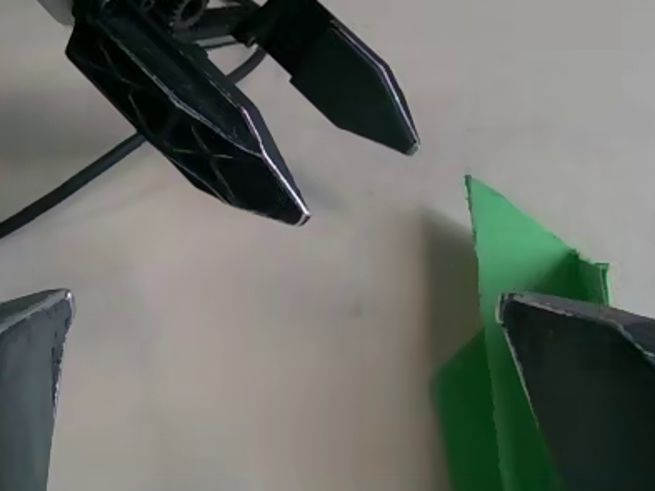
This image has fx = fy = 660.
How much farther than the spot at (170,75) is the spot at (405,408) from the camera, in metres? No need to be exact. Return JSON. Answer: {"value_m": 0.03}
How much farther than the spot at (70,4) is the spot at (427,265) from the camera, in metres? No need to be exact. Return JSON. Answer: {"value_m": 0.06}
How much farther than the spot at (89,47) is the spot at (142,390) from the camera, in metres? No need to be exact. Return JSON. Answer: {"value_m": 0.03}
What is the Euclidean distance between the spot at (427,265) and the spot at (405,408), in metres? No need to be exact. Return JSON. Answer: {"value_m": 0.06}
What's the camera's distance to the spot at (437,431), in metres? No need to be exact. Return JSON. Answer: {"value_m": 0.19}
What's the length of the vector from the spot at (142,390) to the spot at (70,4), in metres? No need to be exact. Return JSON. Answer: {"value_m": 0.12}
